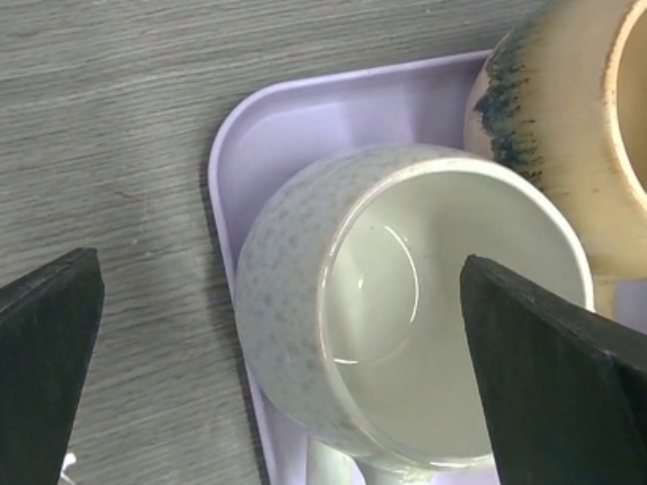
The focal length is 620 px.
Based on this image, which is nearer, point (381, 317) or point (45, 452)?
point (45, 452)

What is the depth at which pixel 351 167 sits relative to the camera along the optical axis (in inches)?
6.62

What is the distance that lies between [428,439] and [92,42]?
172 millimetres

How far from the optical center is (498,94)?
0.202 m

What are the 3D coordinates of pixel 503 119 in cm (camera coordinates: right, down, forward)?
(5.7, -3.9, 19.9)

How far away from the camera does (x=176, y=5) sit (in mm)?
222

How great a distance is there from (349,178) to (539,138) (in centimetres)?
6.5

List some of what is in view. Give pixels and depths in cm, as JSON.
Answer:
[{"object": "cream-white cup", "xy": [416, 303], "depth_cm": 23.8}]

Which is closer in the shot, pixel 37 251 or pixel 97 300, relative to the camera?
pixel 97 300

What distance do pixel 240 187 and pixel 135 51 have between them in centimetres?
6.3

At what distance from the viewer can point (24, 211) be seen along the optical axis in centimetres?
20.8

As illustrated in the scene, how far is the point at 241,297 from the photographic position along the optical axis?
183 millimetres

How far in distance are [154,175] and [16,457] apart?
0.132 metres

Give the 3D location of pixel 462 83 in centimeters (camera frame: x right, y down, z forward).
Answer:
(5.6, -6.5, 25.2)

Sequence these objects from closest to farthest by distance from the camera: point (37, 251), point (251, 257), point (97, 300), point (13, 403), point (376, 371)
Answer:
point (13, 403) < point (97, 300) < point (251, 257) < point (37, 251) < point (376, 371)

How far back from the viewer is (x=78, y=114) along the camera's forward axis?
21.2 cm

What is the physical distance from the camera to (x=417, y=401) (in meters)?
0.205

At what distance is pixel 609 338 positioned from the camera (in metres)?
0.096
